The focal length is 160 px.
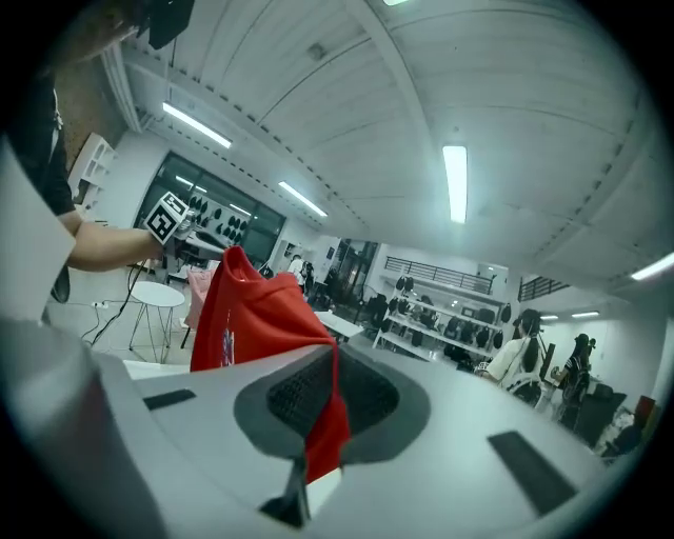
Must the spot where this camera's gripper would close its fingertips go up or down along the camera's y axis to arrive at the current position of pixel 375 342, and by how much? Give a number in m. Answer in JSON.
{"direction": "down", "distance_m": 1.354}

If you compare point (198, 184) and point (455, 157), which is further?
point (198, 184)

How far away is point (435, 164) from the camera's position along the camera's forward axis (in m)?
1.418

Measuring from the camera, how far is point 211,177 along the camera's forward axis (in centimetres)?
300.4

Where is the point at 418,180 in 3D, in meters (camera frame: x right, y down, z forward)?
(1.083, -1.127, 1.782)

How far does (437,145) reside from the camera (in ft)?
3.917

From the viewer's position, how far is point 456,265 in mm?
7215

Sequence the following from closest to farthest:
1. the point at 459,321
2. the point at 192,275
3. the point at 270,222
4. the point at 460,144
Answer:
the point at 460,144, the point at 192,275, the point at 459,321, the point at 270,222

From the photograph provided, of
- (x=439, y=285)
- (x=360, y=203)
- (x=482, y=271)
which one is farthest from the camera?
(x=482, y=271)

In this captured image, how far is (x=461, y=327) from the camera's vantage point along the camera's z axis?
2.087 meters

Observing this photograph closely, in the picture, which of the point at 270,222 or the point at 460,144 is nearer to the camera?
the point at 460,144

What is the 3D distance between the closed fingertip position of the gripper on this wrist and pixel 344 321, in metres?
2.376

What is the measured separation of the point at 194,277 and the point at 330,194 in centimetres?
255.9

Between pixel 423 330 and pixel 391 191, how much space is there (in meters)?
2.308

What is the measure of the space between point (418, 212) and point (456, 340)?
2.227 meters

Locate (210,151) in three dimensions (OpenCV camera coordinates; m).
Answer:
(-2.696, -2.504, 2.428)

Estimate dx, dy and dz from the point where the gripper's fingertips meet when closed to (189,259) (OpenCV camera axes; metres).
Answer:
(-0.335, -0.071, 0.188)

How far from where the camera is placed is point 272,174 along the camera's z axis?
2924 millimetres

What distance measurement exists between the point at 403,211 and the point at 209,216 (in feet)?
14.279

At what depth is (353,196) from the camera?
9.216ft

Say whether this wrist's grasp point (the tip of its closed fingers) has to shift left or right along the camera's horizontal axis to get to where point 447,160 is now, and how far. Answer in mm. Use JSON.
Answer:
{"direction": "right", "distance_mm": 934}

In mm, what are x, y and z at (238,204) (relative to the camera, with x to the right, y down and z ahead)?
(-2567, -1657, 3688)

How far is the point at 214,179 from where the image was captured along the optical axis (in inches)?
121.19

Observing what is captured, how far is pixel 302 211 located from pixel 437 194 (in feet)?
11.946

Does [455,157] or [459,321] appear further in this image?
[459,321]

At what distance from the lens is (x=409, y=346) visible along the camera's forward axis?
240.1cm

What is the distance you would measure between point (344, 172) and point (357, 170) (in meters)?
0.238
